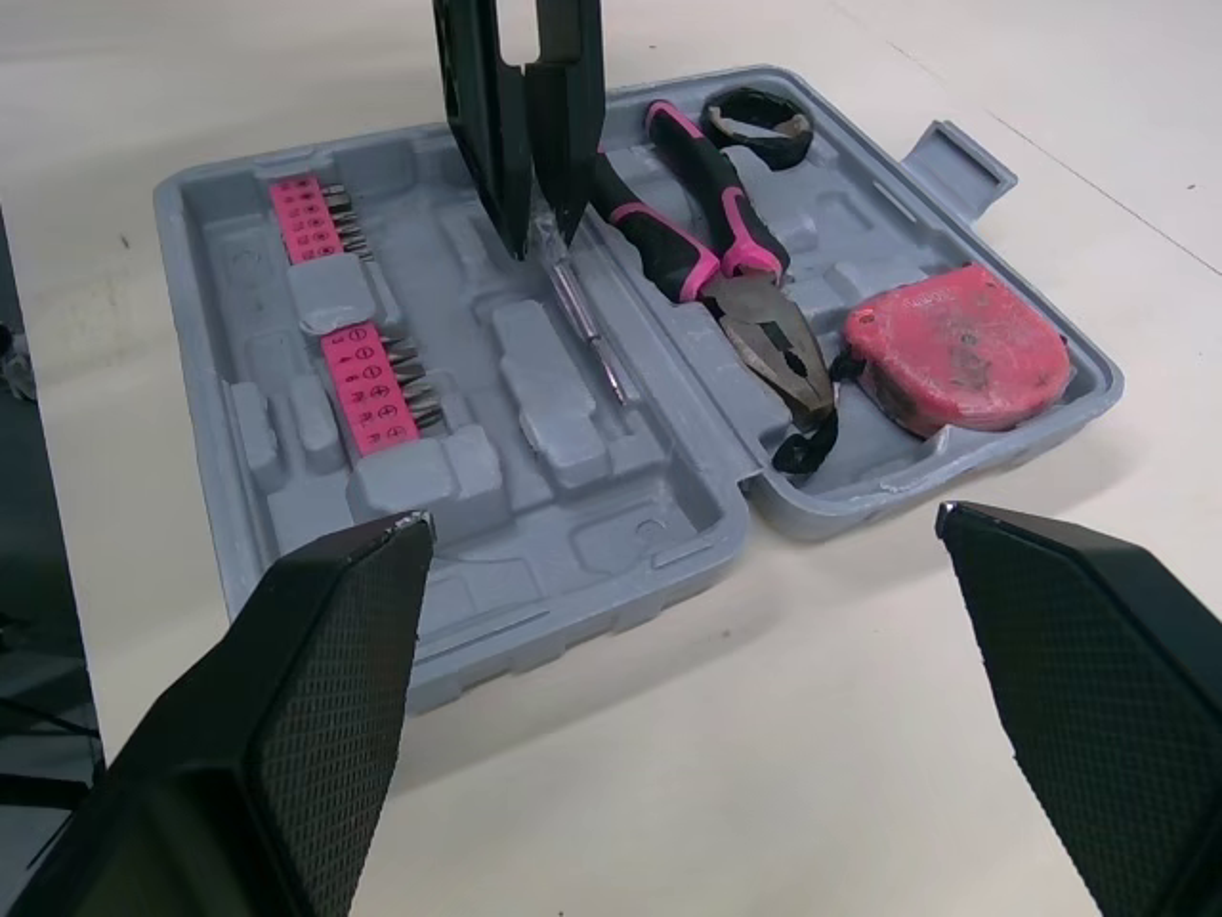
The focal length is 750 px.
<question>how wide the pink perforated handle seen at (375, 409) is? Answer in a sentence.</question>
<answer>A grasp on the pink perforated handle seen at (375, 409) requires a jaw opening of about 0.016 meters.</answer>
